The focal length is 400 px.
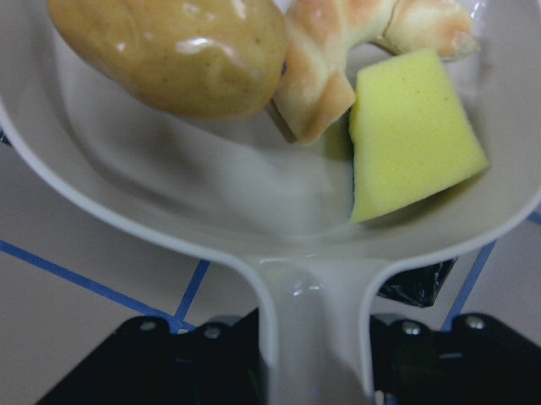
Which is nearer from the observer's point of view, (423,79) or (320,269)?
(320,269)

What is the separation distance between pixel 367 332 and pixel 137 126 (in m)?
0.14

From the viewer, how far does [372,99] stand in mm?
184

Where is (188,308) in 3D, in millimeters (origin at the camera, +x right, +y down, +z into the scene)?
(-84, 101, 373)

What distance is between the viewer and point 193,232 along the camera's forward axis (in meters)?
0.17

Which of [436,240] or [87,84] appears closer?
[436,240]

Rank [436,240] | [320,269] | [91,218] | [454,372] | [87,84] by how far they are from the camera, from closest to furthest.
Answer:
1. [454,372]
2. [320,269]
3. [436,240]
4. [87,84]
5. [91,218]

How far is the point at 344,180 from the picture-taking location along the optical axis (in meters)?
0.20

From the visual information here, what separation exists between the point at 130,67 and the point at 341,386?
123mm

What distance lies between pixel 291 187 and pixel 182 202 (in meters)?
0.05

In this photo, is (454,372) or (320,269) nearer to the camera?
(454,372)

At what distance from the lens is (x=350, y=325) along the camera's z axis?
108 millimetres

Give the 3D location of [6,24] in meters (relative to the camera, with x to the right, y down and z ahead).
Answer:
(-0.101, -0.066, 0.146)

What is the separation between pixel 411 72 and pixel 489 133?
5.0 cm

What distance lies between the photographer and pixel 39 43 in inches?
6.36

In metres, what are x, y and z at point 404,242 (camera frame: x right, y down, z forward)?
(0.052, 0.017, 0.162)

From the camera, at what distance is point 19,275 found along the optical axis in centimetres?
37.2

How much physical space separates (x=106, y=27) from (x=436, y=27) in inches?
5.96

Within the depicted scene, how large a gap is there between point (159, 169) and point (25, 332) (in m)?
0.30

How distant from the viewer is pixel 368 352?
0.10 m

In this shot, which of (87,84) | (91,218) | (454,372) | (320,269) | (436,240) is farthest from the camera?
(91,218)

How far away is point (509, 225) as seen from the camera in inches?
5.67

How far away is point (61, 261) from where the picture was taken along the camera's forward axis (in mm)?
371
